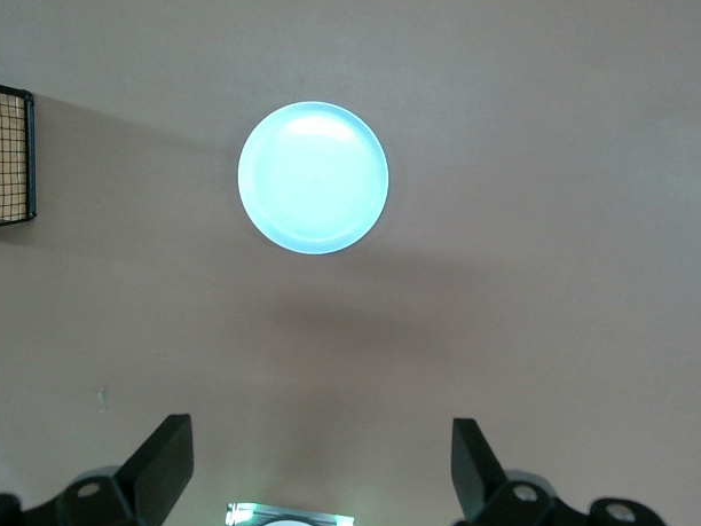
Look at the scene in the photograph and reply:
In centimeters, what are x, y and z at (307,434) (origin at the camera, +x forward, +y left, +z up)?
(64.7, 6.3, -25.2)

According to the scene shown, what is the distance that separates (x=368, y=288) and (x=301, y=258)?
97 mm

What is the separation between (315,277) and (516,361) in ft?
1.004

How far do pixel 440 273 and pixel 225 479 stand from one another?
0.447 m

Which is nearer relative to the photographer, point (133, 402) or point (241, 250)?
point (241, 250)

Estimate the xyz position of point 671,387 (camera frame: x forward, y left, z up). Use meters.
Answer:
(0.630, -0.467, -0.182)

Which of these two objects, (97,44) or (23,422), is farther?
(23,422)

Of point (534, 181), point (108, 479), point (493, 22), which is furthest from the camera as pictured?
point (534, 181)

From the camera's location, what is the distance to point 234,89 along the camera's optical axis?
0.541m

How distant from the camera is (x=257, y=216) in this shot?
0.564 metres

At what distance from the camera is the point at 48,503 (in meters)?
0.105

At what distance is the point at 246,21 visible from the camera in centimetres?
52.4

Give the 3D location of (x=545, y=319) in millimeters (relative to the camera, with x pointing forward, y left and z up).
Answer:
(606, -270, -78)

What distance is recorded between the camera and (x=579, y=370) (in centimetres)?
62.4

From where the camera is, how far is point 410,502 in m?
0.674

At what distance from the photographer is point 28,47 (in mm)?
530

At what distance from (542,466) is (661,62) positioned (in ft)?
1.885

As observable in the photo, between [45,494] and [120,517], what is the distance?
0.766 m

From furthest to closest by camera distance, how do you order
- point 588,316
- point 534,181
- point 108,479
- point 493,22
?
1. point 588,316
2. point 534,181
3. point 493,22
4. point 108,479

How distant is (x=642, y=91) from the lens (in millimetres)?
539

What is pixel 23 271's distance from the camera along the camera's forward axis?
1.942ft

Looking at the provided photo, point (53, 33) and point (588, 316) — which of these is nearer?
point (53, 33)

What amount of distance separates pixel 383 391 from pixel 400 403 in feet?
0.106
